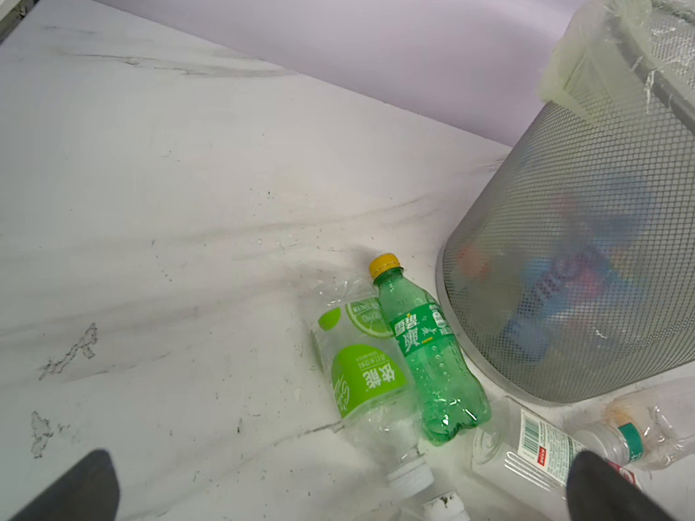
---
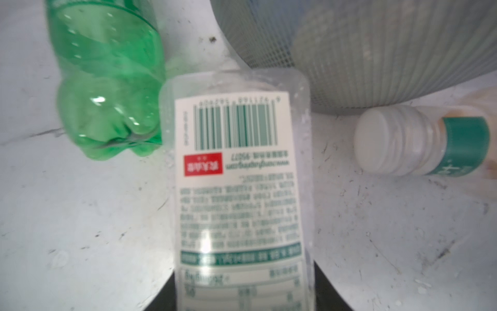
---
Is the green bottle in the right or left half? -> Left.
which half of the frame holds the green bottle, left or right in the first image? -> Right.
